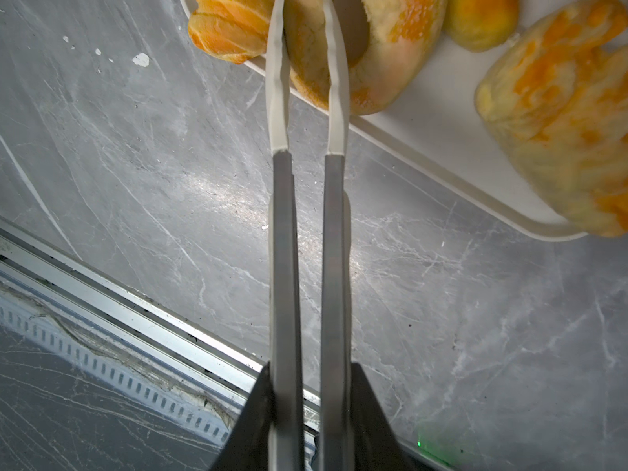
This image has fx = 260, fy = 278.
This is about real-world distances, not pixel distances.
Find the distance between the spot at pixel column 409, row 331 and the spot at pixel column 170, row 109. 25.3 cm
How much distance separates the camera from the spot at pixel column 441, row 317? 21.8 cm
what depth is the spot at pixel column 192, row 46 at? 18.0 cm
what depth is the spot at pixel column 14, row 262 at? 27.1 cm
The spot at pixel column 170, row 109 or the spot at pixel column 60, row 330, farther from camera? The spot at pixel column 60, row 330
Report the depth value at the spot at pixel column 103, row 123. 20.8 cm
